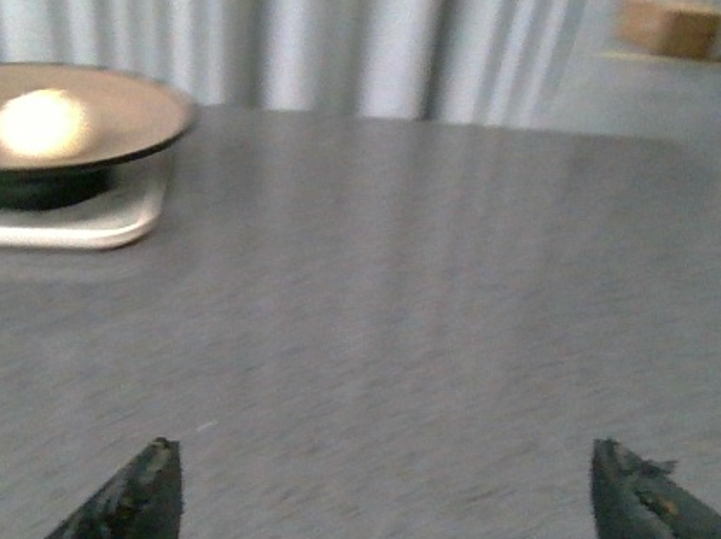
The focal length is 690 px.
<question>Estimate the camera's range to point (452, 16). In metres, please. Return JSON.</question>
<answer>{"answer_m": 0.687}</answer>
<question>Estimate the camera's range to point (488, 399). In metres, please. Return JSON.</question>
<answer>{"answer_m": 0.328}</answer>
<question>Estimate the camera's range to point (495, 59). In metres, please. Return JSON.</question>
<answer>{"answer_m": 0.691}</answer>
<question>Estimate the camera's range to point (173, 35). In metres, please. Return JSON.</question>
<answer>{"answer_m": 0.651}</answer>
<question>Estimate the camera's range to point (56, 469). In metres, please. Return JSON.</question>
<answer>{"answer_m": 0.256}</answer>
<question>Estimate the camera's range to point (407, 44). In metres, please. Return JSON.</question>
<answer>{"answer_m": 0.679}</answer>
